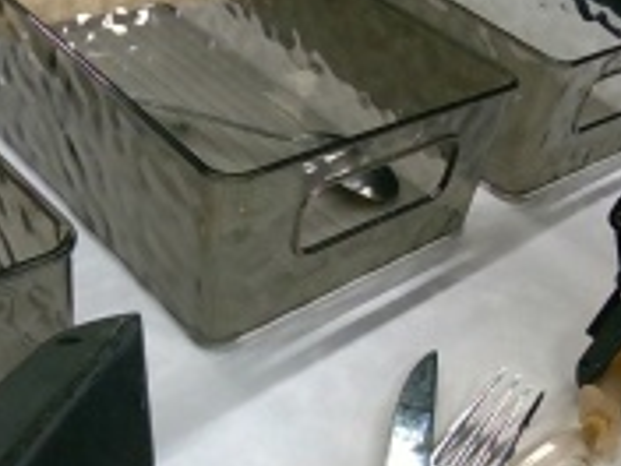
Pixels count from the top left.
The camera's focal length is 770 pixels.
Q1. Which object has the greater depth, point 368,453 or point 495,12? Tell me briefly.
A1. Between point 368,453 and point 495,12, the object deeper in the scene is point 495,12.

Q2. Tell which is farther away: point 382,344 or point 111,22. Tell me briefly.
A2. Of point 382,344 and point 111,22, the one sitting further away is point 111,22.

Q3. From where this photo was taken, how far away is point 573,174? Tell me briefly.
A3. The distance from the camera to point 573,174 is 41 centimeters.

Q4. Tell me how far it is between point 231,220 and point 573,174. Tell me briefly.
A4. Measured in 3D, the distance from point 231,220 to point 573,174 is 24 centimeters.

